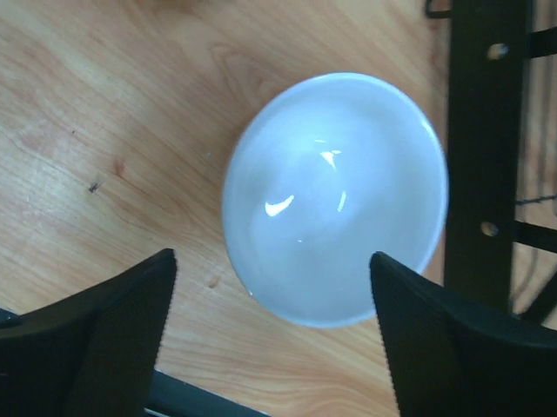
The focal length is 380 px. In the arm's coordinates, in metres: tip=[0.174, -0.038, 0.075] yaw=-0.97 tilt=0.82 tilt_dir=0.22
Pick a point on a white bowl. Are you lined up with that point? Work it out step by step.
White bowl: pixel (336, 188)
Where the gripper would land, going straight down: (251, 245)
Gap right in the picture ≈ 0.060 m
Gap up in the picture ≈ 0.023 m
Picture right, in the arm's axes = (cos(yaw), sin(yaw)) = (cos(-0.97), sin(-0.97)) = (0.565, -0.825)
Picture up, in the arm's axes = (-sin(yaw), cos(yaw)) = (0.825, 0.565)
Move = gap right × picture right + gap up × picture up = 0.060 × (0.565, -0.825) + 0.023 × (0.825, 0.565) = (0.053, -0.037) m
Goal = tip + move = (0.174, -0.038) + (0.053, -0.037) = (0.227, -0.075) m
Distance to move = √(0.053² + (-0.037)²) = 0.065 m
Lined up (within 0.02 m)? 0.065 ≥ 0.02, so no
